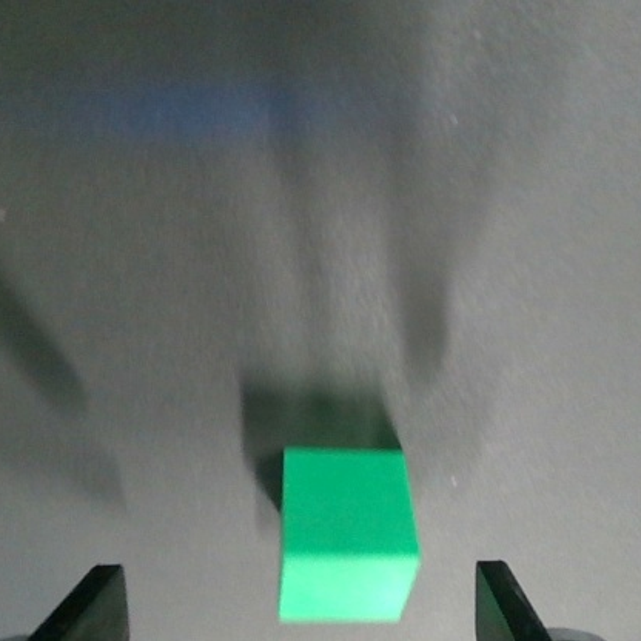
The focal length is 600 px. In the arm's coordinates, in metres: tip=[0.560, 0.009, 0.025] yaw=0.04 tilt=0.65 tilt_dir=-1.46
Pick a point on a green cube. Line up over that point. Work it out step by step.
Green cube: pixel (352, 553)
Spot straight below the gripper: (303, 602)
Gap right in the image: about 0.014 m
Gap up in the image: about 0.022 m
Image right, in the arm's axes = (cos(yaw), sin(yaw)) = (cos(0.04), sin(0.04)) = (0.999, 0.040)
Image up, in the arm's axes = (-sin(yaw), cos(yaw)) = (-0.040, 0.999)
Move = gap right * image right + gap up * image up = 0.014 * (0.999, 0.040) + 0.022 * (-0.040, 0.999) = (0.013, 0.023) m
Target = tip + move = (0.560, 0.009) + (0.013, 0.023) = (0.573, 0.032) m
Length of the move = sqrt(0.013^2 + 0.023^2) = 0.026 m
Lined up before moving (within 0.02 m)? 0.026 >= 0.02, so no
